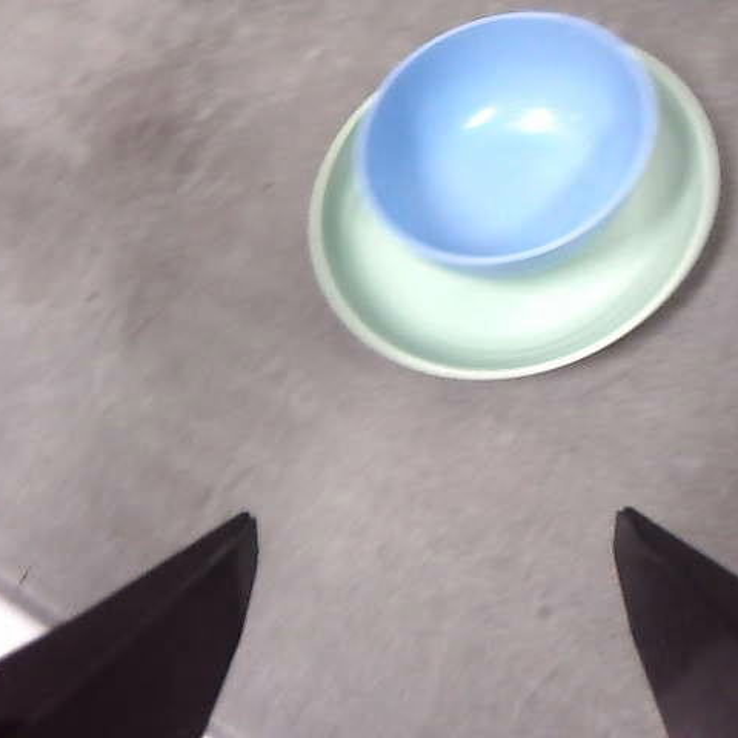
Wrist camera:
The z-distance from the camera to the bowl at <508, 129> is 0.390 meters.
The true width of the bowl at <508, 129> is 0.138 meters.
